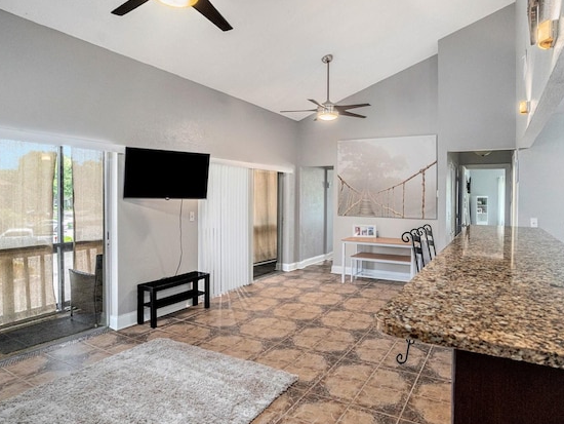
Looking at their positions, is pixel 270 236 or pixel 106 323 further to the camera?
pixel 270 236

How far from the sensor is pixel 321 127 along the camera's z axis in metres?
7.03

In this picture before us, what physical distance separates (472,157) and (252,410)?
5.97m

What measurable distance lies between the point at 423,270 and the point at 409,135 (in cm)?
526

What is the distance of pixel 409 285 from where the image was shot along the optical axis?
1.17 m

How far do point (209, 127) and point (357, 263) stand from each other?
365 cm

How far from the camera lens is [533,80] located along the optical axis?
2606 millimetres

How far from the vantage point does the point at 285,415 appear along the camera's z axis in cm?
249

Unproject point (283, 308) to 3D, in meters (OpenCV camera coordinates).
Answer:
(0.03, 1.29, 4.86)

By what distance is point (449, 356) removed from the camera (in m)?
3.35

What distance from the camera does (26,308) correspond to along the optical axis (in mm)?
3871

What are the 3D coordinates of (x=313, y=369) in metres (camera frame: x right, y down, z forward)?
(0.28, 1.36, 3.14)

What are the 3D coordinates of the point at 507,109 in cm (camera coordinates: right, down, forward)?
(306, -140, 473)

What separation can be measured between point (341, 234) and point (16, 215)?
501 cm

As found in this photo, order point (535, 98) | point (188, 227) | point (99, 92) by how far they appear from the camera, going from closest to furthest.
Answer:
point (535, 98) < point (99, 92) < point (188, 227)

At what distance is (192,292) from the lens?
4.73m

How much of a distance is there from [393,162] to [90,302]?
5.03 m

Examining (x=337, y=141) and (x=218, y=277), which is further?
(x=337, y=141)

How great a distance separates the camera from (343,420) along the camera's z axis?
242cm

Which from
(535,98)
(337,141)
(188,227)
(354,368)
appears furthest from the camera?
(337,141)

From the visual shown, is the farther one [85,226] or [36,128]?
[85,226]

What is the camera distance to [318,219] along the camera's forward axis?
803 cm

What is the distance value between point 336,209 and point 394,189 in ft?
3.89
